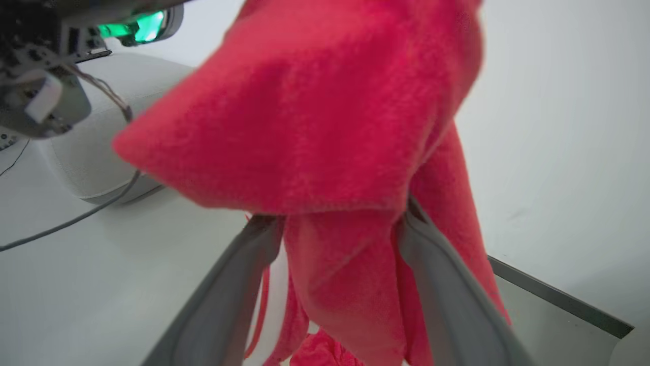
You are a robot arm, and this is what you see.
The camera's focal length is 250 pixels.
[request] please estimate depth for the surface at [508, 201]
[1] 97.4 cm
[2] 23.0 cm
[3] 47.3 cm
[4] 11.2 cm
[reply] [3]
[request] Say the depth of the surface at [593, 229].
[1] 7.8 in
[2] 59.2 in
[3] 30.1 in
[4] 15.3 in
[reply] [4]
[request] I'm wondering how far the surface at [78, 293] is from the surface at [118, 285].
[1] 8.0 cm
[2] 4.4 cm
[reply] [1]
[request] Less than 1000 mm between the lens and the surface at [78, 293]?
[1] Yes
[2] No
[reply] [1]
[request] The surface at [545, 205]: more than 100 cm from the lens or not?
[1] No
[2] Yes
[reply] [1]
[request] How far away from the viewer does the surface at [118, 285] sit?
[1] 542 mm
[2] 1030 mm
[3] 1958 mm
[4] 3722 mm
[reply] [1]
